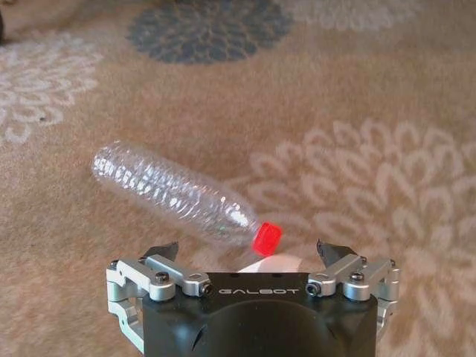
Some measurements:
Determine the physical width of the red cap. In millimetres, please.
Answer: 25
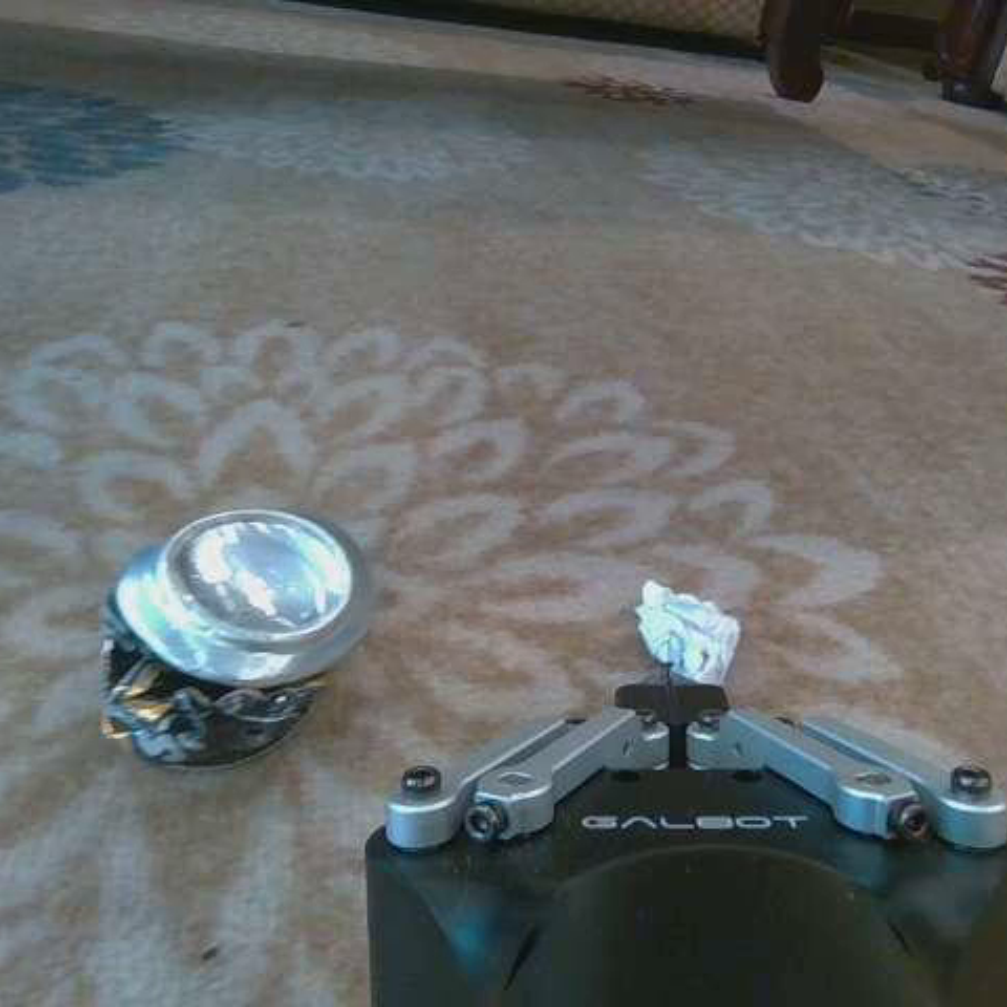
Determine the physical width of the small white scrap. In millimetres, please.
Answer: 35
